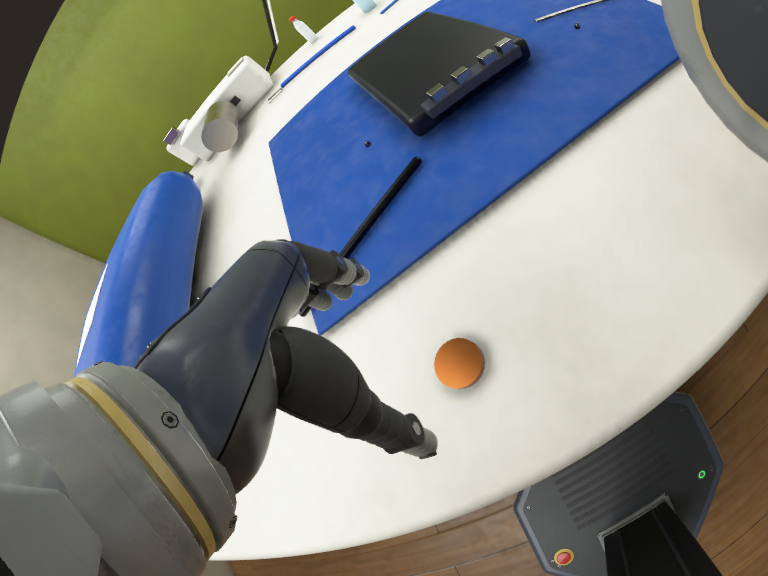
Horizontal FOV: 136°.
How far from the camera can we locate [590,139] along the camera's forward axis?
0.285 meters

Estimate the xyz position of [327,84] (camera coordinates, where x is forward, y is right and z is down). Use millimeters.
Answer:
(673, -138, -496)

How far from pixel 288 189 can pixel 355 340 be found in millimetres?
336

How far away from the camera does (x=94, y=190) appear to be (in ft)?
4.793

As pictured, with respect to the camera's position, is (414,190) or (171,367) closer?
(171,367)

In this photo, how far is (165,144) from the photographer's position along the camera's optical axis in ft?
5.008

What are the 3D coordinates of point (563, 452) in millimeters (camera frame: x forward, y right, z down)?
(219, 151, 139)

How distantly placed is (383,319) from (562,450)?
23.3 centimetres

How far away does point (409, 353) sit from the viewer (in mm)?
334

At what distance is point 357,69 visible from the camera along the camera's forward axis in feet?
1.684

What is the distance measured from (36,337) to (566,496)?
102.17 inches

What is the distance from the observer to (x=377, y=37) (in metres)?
0.640

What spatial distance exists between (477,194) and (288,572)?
177.5 centimetres

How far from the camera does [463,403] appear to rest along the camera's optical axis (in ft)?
0.934

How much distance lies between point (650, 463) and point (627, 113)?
0.679 metres

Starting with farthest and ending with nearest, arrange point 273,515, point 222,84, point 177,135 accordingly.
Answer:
point 177,135 → point 222,84 → point 273,515

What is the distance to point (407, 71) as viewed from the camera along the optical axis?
1.385ft

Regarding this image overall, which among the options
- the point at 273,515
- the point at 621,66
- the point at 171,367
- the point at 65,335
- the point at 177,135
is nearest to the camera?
the point at 171,367

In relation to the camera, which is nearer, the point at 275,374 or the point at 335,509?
the point at 275,374

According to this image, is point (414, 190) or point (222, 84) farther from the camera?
point (222, 84)

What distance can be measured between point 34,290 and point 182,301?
1990 millimetres

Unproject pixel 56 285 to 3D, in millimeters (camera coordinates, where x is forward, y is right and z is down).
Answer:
(1407, -2251, -17)

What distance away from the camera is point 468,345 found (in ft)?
0.951
